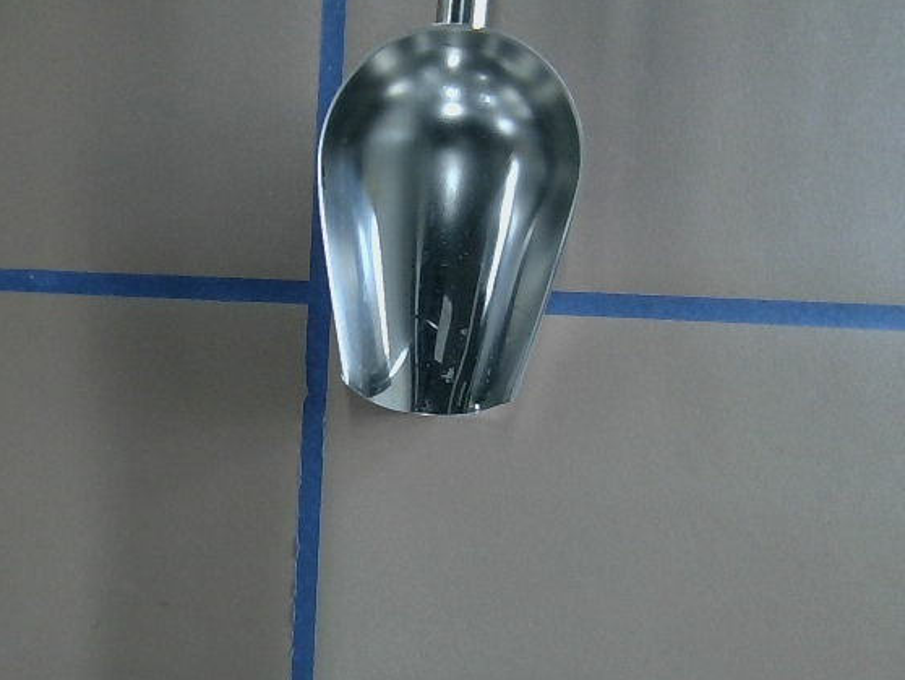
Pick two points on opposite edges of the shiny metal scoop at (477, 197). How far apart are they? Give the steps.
Actual size ≈ 9.5 cm
Endpoints: (320, 197), (573, 197)
Size in the image = 573 − 320 = 253 px
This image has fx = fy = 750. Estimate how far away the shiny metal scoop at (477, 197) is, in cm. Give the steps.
Distance = focal length × actual size / size in the image = 750 × 9.5 / 253 = 28.2 cm
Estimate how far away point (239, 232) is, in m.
0.32
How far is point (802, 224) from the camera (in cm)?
31.1
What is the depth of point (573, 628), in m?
0.32
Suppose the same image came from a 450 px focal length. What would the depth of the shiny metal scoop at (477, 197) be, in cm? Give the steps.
Distance = focal length × actual size / size in the image = 450 × 9.5 / 253 = 16.9 cm
